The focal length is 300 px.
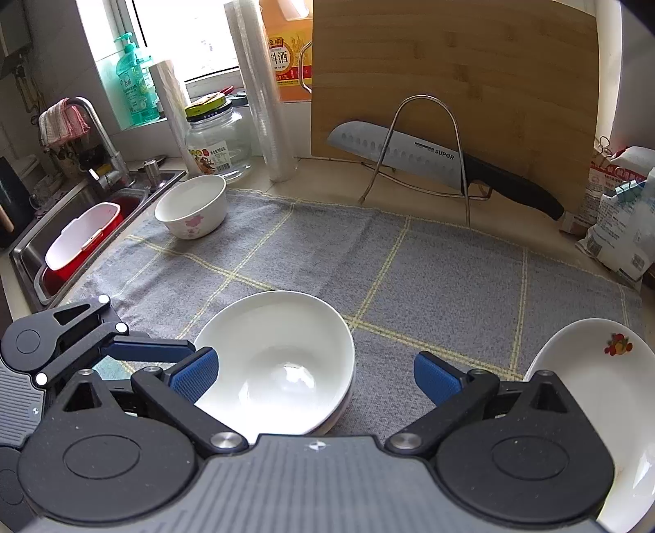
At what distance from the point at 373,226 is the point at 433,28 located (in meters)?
0.256

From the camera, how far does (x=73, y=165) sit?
2.739 ft

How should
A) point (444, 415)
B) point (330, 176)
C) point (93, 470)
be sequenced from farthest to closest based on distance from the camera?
1. point (330, 176)
2. point (444, 415)
3. point (93, 470)

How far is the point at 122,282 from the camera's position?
37.5cm

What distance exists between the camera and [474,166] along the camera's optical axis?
0.931 feet

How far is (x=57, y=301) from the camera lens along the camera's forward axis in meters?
0.381

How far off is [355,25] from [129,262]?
0.453 m

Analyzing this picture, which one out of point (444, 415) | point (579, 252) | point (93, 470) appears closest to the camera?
point (93, 470)

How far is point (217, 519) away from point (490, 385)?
7.9cm

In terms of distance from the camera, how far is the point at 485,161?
286 mm

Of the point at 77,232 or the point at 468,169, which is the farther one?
the point at 77,232

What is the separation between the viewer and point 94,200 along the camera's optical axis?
0.843 metres

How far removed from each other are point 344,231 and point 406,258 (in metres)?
0.083

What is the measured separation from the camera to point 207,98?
0.421m

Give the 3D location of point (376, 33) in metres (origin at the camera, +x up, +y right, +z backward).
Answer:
(0.289, 0.070, -0.270)

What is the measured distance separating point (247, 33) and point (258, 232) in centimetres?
28.1

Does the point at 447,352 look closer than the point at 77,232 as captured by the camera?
Yes

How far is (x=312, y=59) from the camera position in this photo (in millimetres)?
324

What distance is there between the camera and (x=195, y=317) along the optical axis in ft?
1.010

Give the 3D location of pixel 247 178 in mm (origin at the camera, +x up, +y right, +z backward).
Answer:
(174, -120, -503)

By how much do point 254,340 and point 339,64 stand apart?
1.110 ft

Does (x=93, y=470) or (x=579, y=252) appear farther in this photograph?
(x=579, y=252)

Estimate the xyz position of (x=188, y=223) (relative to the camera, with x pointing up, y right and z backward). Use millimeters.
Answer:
(71, -164, -363)
